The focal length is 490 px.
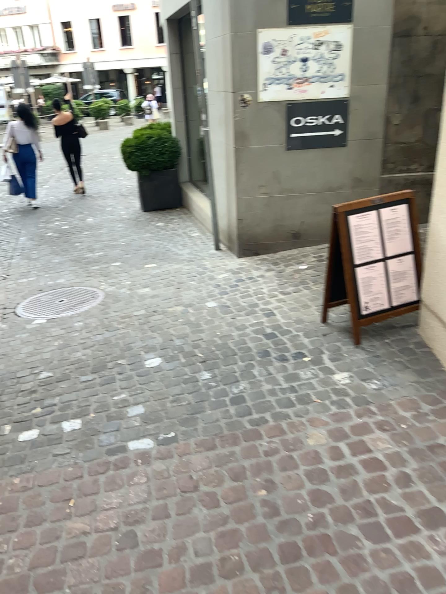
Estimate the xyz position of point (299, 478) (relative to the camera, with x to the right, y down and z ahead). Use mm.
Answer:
(321, 775, 2043)

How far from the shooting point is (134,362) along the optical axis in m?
3.10

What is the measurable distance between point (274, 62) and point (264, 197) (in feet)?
3.85

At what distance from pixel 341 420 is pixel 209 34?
142 inches

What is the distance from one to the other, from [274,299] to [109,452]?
1882 mm

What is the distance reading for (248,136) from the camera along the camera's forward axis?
14.8 feet

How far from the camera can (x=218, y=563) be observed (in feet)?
5.54

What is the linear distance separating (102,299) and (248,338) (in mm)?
1561

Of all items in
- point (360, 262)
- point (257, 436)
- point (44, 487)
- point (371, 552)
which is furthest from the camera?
point (360, 262)

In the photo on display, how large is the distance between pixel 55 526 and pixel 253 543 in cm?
77

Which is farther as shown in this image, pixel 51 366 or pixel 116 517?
pixel 51 366

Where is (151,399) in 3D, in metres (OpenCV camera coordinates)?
(-0.39, 0.59, 2.70)

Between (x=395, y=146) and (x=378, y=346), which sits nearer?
(x=378, y=346)

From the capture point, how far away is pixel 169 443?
2344mm

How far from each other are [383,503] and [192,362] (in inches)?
57.2

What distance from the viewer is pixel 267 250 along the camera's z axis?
16.2 feet

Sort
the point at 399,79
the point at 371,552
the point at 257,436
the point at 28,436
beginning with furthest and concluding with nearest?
1. the point at 399,79
2. the point at 28,436
3. the point at 257,436
4. the point at 371,552

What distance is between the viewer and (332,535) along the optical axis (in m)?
1.75

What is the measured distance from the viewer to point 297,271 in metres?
4.35

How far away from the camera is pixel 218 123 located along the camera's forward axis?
4719 mm

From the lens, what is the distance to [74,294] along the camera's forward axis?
14.4ft

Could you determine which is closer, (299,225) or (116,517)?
(116,517)

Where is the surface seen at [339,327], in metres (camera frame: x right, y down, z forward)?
(0.77, 0.24, 3.24)
